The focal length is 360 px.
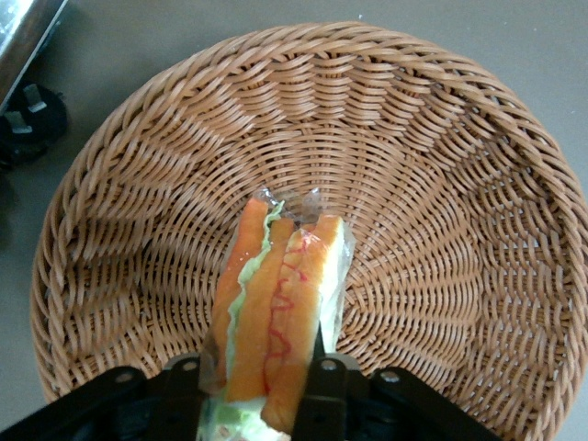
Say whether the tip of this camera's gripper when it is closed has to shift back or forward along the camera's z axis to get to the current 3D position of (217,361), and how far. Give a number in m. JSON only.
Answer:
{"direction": "back", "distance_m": 0.044}

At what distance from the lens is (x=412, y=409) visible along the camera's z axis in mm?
95

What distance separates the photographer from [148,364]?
21.9 cm

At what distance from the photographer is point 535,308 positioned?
0.676 ft

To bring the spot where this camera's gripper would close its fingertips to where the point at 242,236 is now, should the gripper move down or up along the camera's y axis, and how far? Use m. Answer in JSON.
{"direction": "up", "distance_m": 0.047}

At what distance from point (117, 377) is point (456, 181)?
0.665 feet

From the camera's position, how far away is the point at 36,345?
0.174m

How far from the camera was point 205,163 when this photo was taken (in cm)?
20.9

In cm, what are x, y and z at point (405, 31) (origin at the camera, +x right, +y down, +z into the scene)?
(6.8, -12.1, 22.1)

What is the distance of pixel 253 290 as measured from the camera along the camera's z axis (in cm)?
13.8

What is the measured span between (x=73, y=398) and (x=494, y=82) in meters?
0.211

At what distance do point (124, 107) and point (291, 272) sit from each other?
0.351 feet

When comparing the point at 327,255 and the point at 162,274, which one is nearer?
the point at 327,255

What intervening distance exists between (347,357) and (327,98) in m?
0.134

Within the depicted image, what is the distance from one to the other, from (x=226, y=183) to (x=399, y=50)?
11.3cm

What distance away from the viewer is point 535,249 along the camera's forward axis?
20.1 centimetres

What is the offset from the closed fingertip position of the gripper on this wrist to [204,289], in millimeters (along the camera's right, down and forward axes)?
(-43, -14, 50)

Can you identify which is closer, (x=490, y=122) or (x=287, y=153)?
(x=490, y=122)

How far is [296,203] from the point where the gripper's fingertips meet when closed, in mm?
81

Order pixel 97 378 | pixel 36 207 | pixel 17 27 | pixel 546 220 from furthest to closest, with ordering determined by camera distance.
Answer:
pixel 36 207 > pixel 546 220 > pixel 17 27 > pixel 97 378

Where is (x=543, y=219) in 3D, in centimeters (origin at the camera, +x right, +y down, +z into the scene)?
(13.4, -0.3, 19.1)

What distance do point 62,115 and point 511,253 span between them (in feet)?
0.888

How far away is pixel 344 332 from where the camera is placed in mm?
225

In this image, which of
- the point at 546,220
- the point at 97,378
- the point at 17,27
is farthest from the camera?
the point at 546,220

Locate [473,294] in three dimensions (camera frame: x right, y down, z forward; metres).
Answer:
(0.115, 0.045, 0.229)

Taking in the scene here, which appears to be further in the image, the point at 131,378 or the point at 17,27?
the point at 17,27

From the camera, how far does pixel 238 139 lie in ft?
0.683
